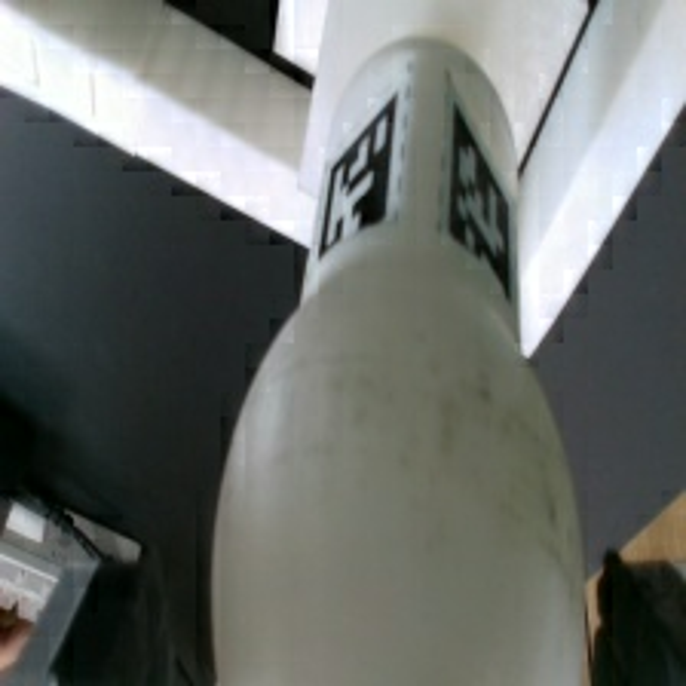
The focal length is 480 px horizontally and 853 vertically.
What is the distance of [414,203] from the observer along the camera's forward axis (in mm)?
71

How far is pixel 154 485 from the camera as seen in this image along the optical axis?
0.37 metres

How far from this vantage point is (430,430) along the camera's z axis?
6.0 cm

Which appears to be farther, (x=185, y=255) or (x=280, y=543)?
(x=185, y=255)

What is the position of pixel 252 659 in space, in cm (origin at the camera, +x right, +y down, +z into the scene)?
(-1.2, 2.3, 6.2)

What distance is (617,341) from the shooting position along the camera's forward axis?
24.6cm

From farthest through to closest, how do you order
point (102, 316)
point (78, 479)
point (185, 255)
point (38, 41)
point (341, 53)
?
1. point (78, 479)
2. point (102, 316)
3. point (185, 255)
4. point (38, 41)
5. point (341, 53)

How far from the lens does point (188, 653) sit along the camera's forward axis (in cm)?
52.3

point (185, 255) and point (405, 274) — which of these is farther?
point (185, 255)

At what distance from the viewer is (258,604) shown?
62 millimetres

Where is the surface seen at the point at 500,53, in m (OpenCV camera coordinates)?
(0.036, -0.038, 0.115)

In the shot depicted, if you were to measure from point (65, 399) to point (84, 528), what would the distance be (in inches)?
4.24

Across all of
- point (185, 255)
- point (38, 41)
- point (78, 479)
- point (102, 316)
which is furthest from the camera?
point (78, 479)

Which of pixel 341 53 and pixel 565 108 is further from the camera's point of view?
pixel 565 108

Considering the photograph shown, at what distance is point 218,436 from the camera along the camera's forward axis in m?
0.33

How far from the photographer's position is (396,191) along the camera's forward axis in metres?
0.07

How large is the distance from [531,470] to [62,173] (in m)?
0.24

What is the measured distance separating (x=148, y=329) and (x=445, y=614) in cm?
26.2

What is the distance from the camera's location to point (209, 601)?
454 millimetres

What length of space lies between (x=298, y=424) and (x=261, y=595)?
13 mm

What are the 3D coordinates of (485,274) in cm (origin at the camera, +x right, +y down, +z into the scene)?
(2.1, -0.6, 7.5)

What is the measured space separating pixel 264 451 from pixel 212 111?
13.0 cm

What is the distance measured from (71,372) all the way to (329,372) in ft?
0.99
